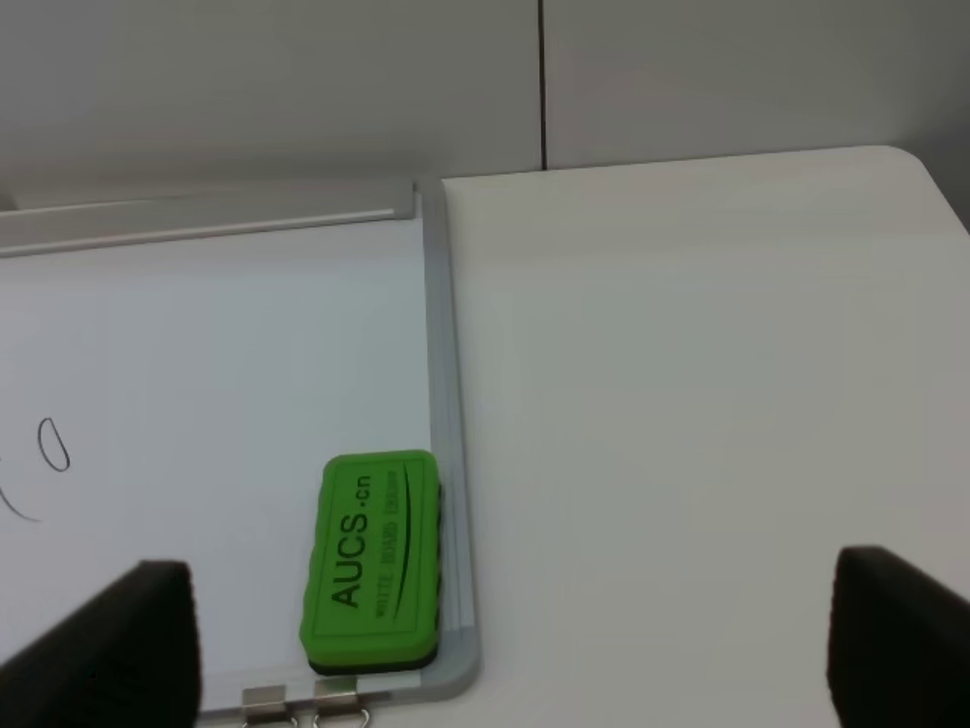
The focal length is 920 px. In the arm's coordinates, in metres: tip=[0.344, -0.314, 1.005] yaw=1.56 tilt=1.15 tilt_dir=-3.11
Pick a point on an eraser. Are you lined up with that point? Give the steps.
Eraser: pixel (375, 560)
Spot straight below the gripper: below the picture
Offset right in the picture ≈ -0.067 m
Offset up in the picture ≈ 0.161 m
Picture right, in the arm's axes = (cos(yaw), sin(yaw)) = (cos(1.56), sin(1.56)) = (0.011, 1.000)
Picture up, in the arm's axes = (-sin(yaw), cos(yaw)) = (-1.000, 0.011)
Move = offset right · picture right + offset up · picture up = -0.067 · (0.011, 1.000) + 0.161 · (-1.000, 0.011) = (-0.162, -0.065) m
Target = tip + move = (0.344, -0.314) + (-0.162, -0.065) = (0.182, -0.379) m
Length of the move = √((-0.162)² + (-0.065)²) = 0.175 m
Lined up (within 0.02 m)? 0.175 ≥ 0.02, so no
